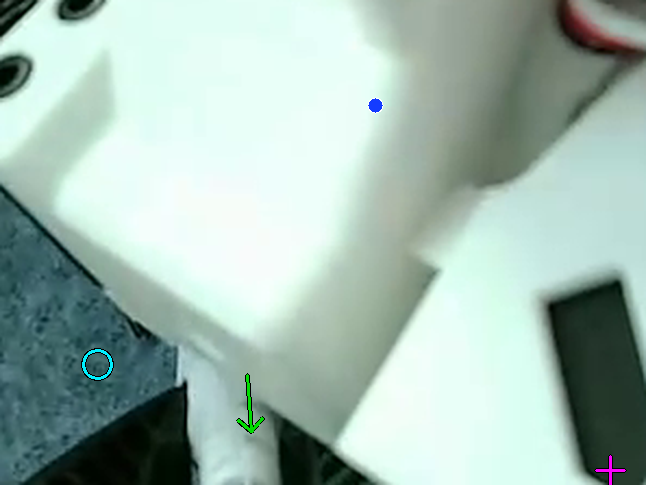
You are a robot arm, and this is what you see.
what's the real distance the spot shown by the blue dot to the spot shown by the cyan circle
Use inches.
6.6

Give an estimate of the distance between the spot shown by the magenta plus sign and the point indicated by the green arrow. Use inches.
2.0

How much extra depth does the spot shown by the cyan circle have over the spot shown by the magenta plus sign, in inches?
6.4

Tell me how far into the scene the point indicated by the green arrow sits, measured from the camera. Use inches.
4.8

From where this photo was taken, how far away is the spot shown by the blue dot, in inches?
3.8

